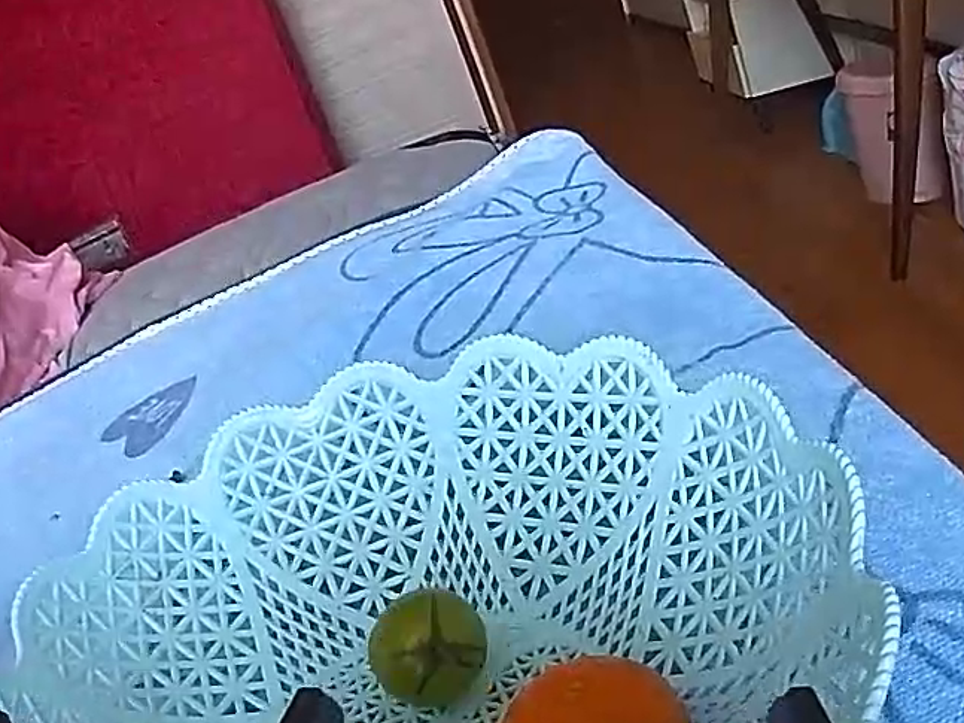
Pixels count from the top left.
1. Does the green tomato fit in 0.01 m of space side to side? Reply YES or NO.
NO
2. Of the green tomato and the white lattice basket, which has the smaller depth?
The green tomato
